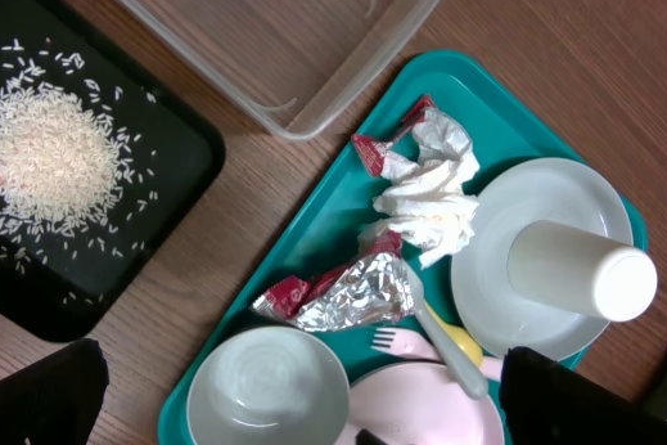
distance from fingertips to the yellow spoon seen at (459, 335): 0.31m
Fingers up or down in cam image for the pinkish white plate seen at (410, 405): down
L/R of the white bowl seen at (270, 382) w.r.t. gripper: left
sideways move to the pinkish white plate seen at (410, 405): 0.10m right
tool-frame up/down offset to the white bowl seen at (270, 382): 0.21m down
